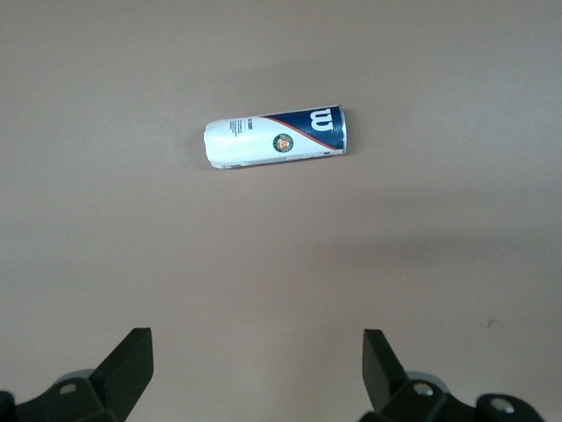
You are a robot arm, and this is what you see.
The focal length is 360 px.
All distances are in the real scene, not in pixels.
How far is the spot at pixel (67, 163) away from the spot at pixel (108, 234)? My estimate is 0.138 m.
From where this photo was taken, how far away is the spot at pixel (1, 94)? I'd estimate 0.602 m.
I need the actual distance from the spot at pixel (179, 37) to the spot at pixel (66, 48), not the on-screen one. Straight line: 0.190 m.
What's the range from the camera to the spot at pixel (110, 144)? I'd estimate 0.607 m.
